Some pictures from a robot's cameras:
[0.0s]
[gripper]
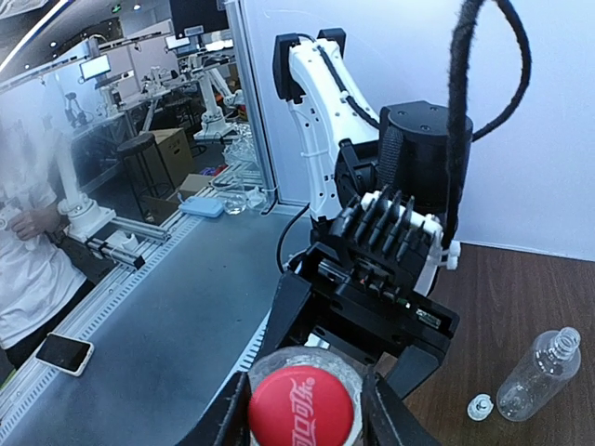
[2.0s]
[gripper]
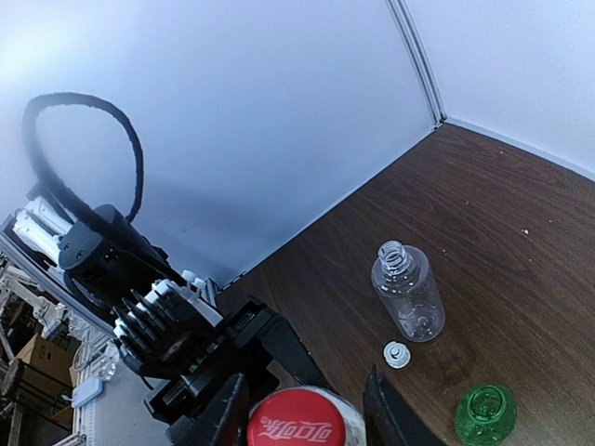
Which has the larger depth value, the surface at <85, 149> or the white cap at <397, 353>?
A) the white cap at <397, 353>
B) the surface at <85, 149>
B) the surface at <85, 149>
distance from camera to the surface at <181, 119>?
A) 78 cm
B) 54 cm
B) 54 cm
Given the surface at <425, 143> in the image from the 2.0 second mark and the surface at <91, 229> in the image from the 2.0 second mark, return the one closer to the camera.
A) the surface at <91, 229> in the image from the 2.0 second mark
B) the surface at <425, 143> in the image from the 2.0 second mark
A) the surface at <91, 229> in the image from the 2.0 second mark
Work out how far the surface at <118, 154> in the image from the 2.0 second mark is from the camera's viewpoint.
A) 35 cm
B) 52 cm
B) 52 cm
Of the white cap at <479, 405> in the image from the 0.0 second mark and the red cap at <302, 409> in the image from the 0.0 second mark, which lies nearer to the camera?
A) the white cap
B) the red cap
B) the red cap
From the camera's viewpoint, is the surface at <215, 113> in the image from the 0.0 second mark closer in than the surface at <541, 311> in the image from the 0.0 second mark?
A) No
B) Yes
A) No
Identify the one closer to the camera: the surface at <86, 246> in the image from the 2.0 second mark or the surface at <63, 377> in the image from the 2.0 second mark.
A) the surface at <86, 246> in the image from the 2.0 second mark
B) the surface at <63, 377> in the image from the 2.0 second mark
A) the surface at <86, 246> in the image from the 2.0 second mark
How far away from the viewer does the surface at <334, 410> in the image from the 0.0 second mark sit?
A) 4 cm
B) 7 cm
B) 7 cm
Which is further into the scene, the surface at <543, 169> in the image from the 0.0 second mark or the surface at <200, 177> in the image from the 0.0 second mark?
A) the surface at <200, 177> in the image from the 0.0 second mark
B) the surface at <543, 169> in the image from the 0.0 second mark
A) the surface at <200, 177> in the image from the 0.0 second mark
